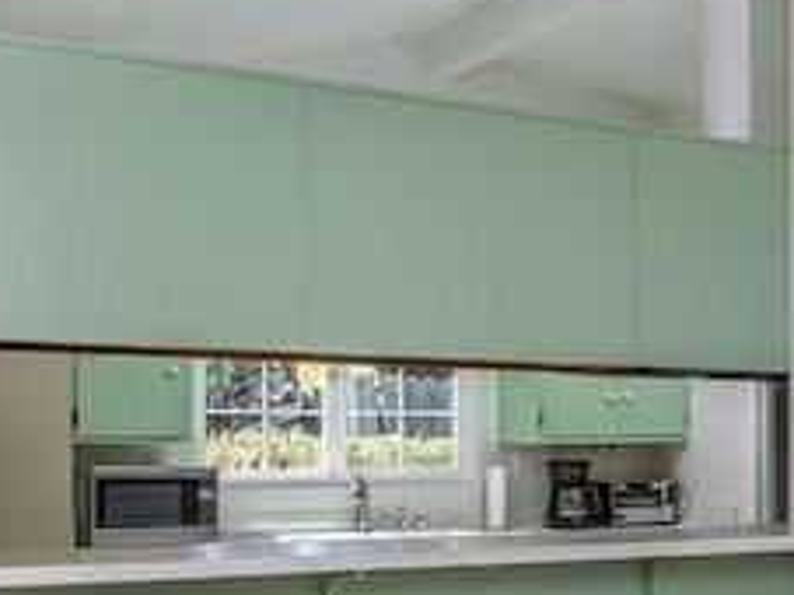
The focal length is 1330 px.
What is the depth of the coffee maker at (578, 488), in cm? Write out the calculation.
Edges: (578, 457), (578, 528)
Physical size ~ 29.2 cm
Size in the image = 528 - 457 = 71 px
Distance from the camera = focal length * physical size / size in the image = 1330 * 29.2 / 71 = 547.0 cm
